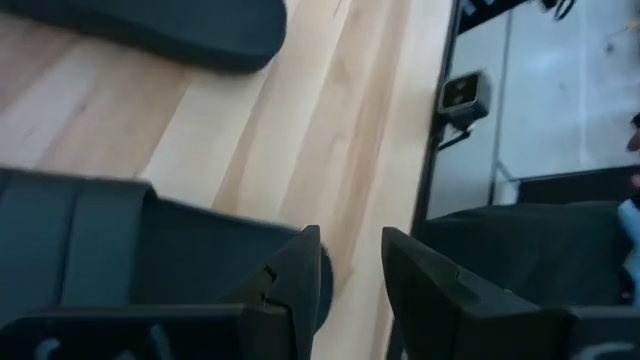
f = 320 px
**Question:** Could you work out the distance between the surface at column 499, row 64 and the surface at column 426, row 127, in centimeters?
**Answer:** 275.6 cm

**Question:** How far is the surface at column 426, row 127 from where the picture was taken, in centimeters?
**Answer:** 36.3 cm

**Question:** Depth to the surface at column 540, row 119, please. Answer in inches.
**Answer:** 112.8 in

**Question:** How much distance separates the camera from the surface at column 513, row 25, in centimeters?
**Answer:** 283.1 cm

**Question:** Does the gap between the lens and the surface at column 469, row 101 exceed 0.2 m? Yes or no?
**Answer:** yes

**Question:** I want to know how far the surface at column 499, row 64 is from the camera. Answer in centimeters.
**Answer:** 260.9 cm

